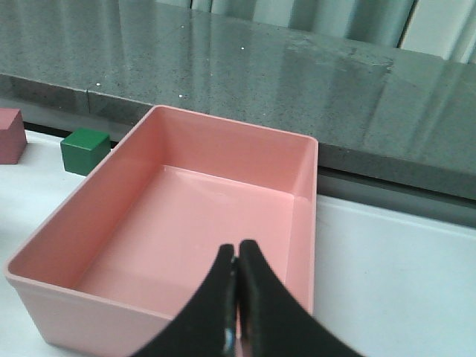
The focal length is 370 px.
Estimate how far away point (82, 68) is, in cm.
61.5
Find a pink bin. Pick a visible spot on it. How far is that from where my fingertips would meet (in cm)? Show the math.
Where the fingertips would meet: at (244, 270), depth ≈ 11.7 cm
Pink bin: at (224, 140), depth ≈ 53.6 cm
Ahead = object depth - fingertip depth = 53.6 - 11.7 = 41.9 cm
Right of the fingertips ≈ -2.0 cm
Down from the fingertips ≈ -7.4 cm
Straight-line distance = √(ahead² + right² + down²) = √(41.9² + (-2.0)² + (-7.4)²) = 42.6 cm
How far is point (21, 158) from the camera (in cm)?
55.5
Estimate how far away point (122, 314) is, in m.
0.275
